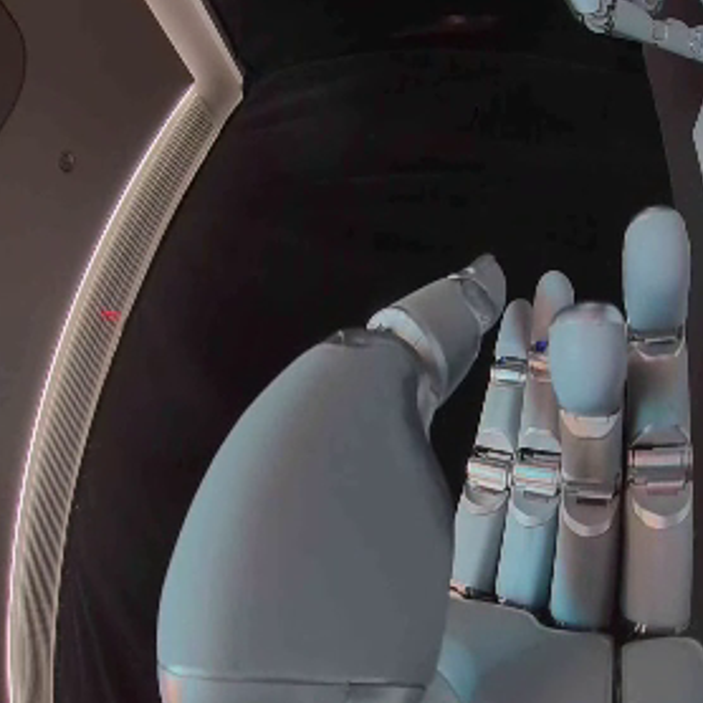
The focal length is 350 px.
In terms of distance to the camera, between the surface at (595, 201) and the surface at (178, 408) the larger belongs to the surface at (178, 408).
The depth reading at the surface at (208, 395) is 88.4 cm.
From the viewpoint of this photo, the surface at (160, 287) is 118.6 cm away.
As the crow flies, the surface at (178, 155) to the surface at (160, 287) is 51.3 cm.
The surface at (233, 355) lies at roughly 87.7 cm from the camera.
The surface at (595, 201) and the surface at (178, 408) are 111.3 cm apart.
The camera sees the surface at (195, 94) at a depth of 140.2 cm.
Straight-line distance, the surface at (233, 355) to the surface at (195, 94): 117.8 cm.
